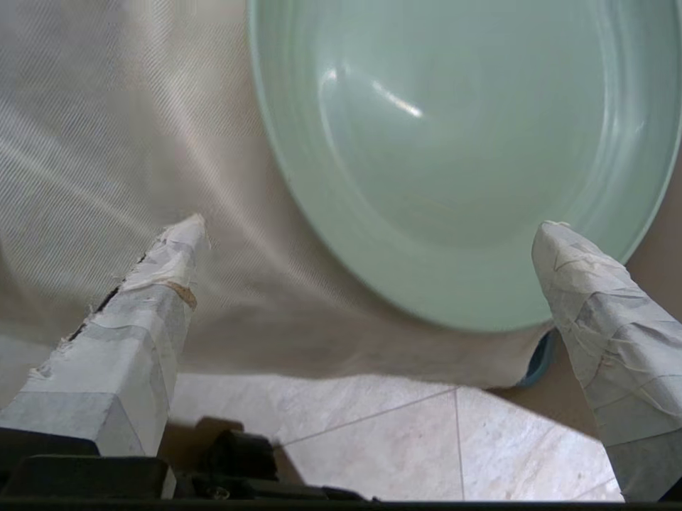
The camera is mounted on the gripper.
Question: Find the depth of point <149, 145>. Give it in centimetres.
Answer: 13.8

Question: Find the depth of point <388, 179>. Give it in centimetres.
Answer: 17.0

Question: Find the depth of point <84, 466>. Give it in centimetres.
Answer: 6.3

